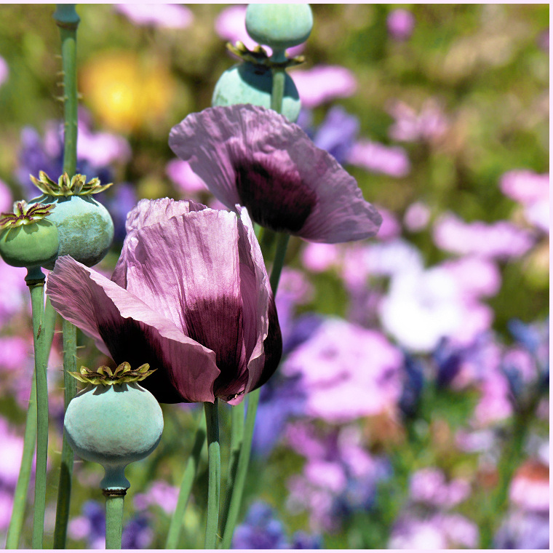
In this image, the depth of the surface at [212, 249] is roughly 42.5 centimetres.
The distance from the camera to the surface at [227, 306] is 43.5 centimetres.
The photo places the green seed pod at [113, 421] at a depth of 39.6 centimetres.
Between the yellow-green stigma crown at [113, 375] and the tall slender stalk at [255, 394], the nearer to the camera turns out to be the yellow-green stigma crown.
